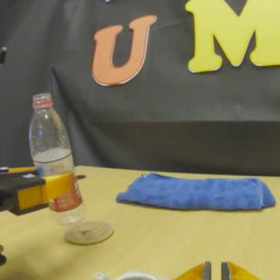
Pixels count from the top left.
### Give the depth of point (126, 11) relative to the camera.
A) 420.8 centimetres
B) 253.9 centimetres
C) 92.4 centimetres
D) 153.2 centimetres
C) 92.4 centimetres

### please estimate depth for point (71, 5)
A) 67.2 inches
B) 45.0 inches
B) 45.0 inches

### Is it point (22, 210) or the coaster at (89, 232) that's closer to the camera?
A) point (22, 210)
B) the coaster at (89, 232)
A) point (22, 210)

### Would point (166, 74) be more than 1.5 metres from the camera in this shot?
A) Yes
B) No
B) No

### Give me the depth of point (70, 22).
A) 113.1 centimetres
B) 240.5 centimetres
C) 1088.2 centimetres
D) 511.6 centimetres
A) 113.1 centimetres

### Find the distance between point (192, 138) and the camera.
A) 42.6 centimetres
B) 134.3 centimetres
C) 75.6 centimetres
C) 75.6 centimetres

